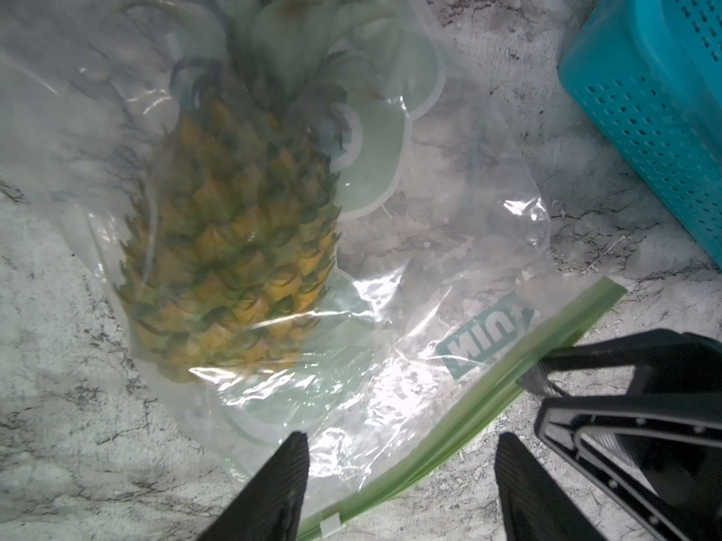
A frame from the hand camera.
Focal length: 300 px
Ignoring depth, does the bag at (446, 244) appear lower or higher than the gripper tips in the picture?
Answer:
higher
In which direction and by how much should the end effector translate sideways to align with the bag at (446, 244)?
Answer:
right: 3.9 cm
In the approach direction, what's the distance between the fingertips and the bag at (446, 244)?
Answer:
16.1 cm
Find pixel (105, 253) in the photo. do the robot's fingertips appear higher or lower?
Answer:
lower
